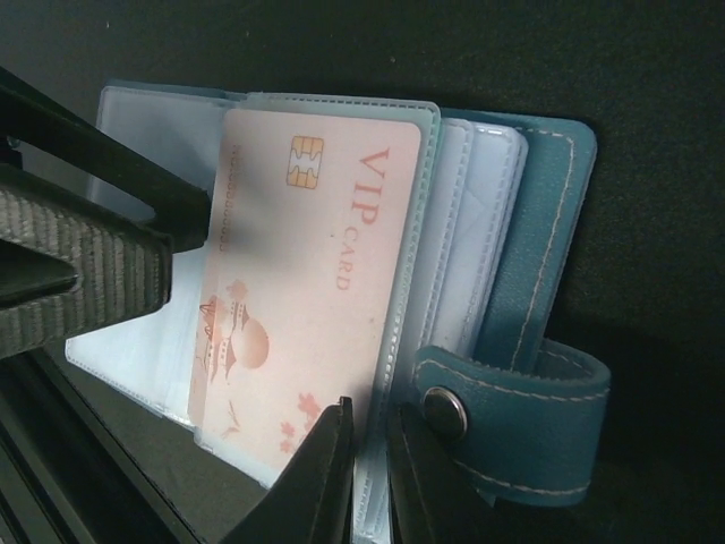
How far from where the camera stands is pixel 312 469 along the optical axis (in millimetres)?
64

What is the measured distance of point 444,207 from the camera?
85 millimetres

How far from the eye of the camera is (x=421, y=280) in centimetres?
8.7

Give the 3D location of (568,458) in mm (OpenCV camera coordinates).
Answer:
(34, 30, 71)

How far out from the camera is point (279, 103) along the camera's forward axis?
10.4 centimetres

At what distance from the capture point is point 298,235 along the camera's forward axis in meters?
0.100

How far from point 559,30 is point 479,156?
0.032 meters

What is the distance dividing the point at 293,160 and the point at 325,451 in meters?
0.063

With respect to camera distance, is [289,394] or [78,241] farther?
[289,394]

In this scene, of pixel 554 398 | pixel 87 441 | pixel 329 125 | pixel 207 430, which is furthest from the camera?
pixel 87 441

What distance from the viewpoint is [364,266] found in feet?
0.300

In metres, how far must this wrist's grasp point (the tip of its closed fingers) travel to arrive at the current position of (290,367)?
0.023

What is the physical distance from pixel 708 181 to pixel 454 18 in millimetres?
60

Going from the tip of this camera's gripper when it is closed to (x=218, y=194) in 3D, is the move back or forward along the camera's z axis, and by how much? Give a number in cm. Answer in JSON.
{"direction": "forward", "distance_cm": 1.8}

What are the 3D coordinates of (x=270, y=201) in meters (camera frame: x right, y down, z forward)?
(-0.021, -0.017, 0.105)

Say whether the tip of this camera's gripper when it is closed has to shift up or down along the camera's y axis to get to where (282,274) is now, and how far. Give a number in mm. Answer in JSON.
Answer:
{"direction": "up", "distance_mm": 33}

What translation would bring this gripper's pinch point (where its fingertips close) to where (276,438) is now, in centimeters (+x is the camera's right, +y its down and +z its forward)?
(-2.2, 0.6, 0.9)

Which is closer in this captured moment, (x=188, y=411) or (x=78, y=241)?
(x=78, y=241)

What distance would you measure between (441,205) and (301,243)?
33mm

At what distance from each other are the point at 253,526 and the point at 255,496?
8.6 cm

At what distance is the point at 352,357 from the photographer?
93 mm

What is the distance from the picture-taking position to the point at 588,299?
84mm

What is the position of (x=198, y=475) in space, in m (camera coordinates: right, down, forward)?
(-0.051, 0.065, 0.141)

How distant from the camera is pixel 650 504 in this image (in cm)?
7.8

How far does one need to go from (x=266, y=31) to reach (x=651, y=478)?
141mm

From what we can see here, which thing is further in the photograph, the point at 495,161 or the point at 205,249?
the point at 205,249

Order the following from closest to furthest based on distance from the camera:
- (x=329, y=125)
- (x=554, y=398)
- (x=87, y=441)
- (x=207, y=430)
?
(x=554, y=398) → (x=329, y=125) → (x=207, y=430) → (x=87, y=441)
